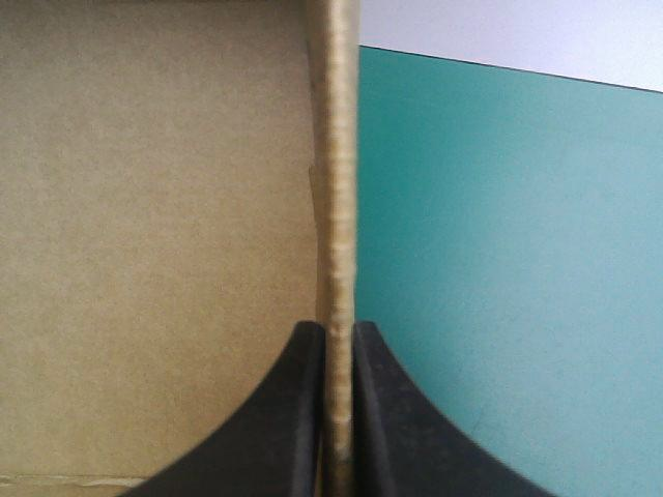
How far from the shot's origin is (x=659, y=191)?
38.2cm

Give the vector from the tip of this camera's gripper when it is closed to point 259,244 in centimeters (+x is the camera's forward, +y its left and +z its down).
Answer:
(7.5, 2.9, -2.4)

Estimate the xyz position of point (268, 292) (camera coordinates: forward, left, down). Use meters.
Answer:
(0.197, 0.024, 0.026)

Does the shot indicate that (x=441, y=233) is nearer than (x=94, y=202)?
No

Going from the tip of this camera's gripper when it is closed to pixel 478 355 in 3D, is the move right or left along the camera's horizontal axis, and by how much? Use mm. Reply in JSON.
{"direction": "right", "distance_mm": 101}

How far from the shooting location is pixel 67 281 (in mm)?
202

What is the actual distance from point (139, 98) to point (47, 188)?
0.051 m

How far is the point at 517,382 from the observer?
13.49 inches

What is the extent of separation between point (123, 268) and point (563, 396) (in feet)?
0.923

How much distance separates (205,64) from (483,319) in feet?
0.879

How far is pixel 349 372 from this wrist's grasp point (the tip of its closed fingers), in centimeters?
2.2

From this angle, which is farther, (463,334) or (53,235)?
(463,334)

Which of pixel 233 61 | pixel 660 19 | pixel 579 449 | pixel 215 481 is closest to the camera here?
pixel 215 481

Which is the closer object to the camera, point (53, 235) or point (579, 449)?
point (53, 235)

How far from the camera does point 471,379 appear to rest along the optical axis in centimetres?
35.0

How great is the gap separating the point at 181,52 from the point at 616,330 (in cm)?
31.9

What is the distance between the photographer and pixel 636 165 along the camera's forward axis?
396 mm

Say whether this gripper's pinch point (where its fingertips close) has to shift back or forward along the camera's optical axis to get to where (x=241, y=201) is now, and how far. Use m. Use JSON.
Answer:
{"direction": "forward", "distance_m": 0.074}

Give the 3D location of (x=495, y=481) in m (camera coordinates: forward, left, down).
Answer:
(0.062, -0.020, 0.031)

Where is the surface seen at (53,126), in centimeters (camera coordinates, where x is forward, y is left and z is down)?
(19.6, 10.5, -3.7)

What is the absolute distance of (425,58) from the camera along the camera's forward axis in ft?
1.624

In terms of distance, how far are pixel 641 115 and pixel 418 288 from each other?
9.08 inches

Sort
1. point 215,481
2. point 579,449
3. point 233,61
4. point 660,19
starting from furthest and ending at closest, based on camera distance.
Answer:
1. point 660,19
2. point 579,449
3. point 233,61
4. point 215,481

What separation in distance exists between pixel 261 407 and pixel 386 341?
0.304 meters

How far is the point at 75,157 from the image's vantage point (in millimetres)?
198

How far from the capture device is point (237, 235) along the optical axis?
198 mm

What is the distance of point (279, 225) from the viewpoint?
196 mm
